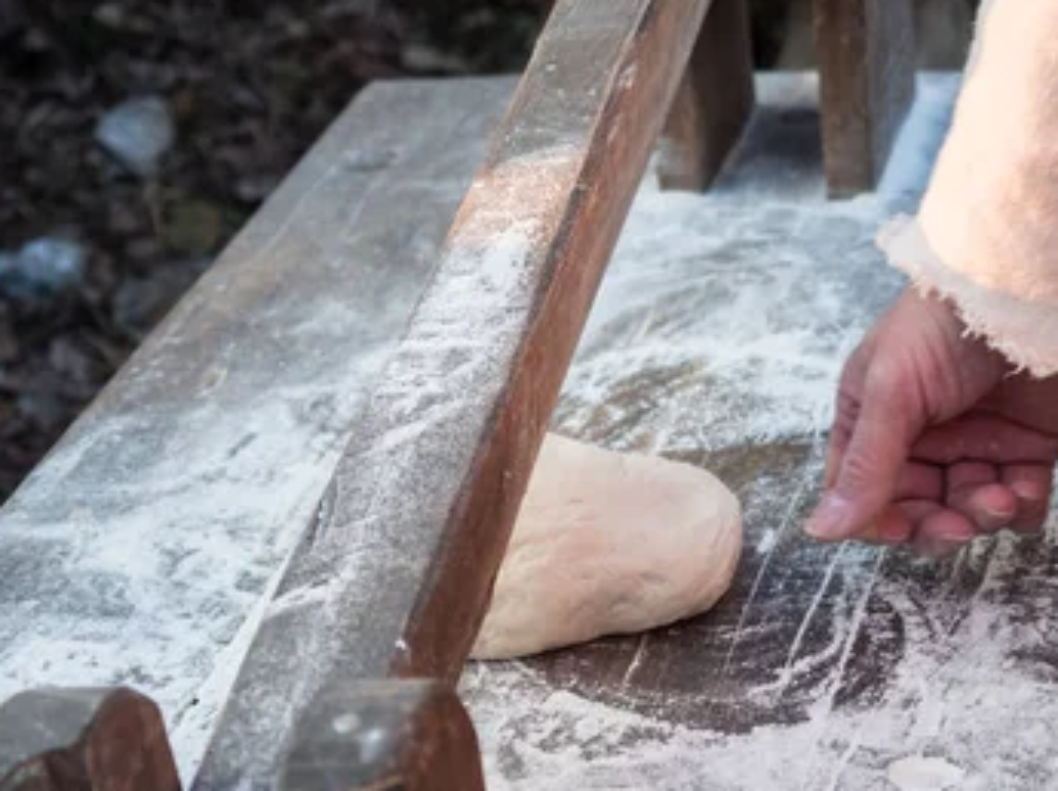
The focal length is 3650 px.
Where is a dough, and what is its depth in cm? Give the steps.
Pixel: (608, 550)
Edges: (479, 630), (734, 495)
Apparent span = sqrt((734 - 479)^2 + (630 - 495)^2) = 289 px
Physical span: about 11.5 cm
Depth = focal length * physical span / apparent span = 3650 * 11.5 / 289 = 145.2 cm
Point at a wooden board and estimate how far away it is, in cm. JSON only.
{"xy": [581, 728], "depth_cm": 141.2}
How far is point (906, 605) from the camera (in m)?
1.48
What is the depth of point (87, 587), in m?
1.54
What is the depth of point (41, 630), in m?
1.51
